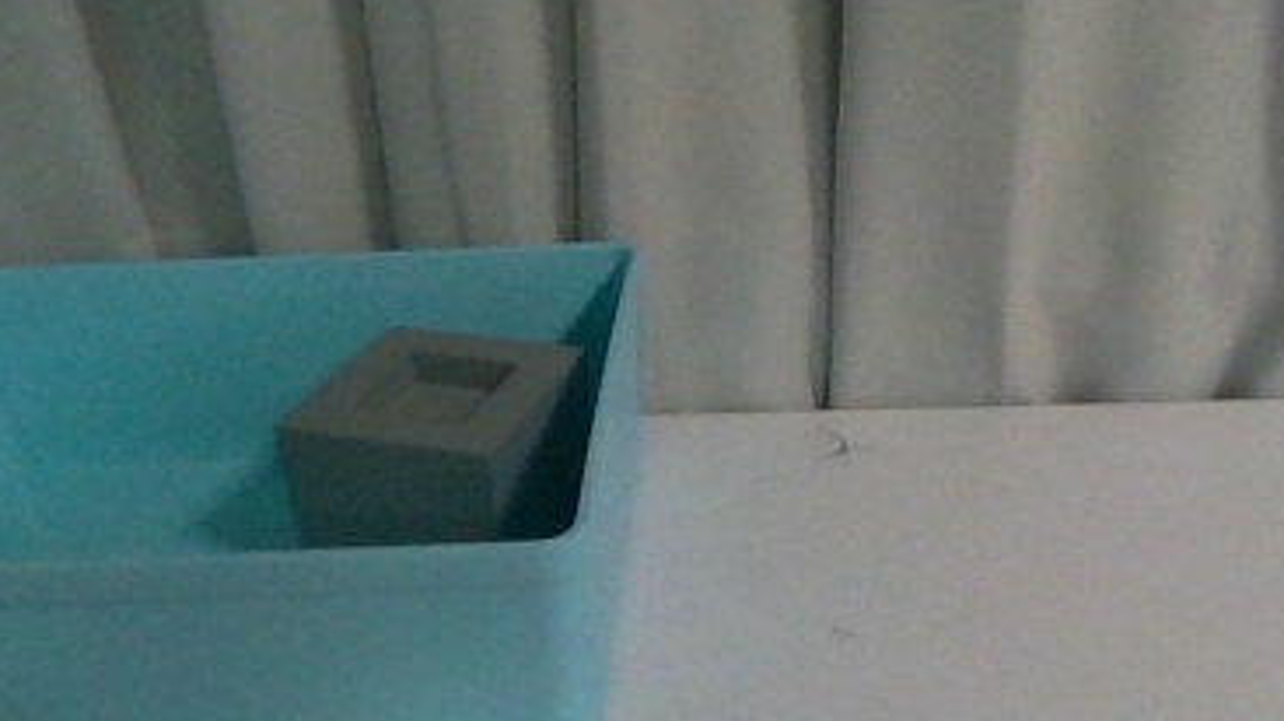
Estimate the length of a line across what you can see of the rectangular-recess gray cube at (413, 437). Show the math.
Real size ≈ 9.7 cm
Endpoints: (281, 437), (544, 437)
Apparent size = 544 - 281 = 263 px
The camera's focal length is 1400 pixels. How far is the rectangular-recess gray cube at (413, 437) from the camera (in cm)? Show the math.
Distance = focal length · real size / apparent size = 1400 · 9.7 / 263 = 51.6 cm
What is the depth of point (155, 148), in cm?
62.7
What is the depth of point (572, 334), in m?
0.631
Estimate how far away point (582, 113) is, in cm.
60.1
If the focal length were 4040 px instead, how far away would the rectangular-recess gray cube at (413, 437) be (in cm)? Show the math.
Distance = focal length · real size / apparent size = 4040 · 9.7 / 263 = 149.0 cm
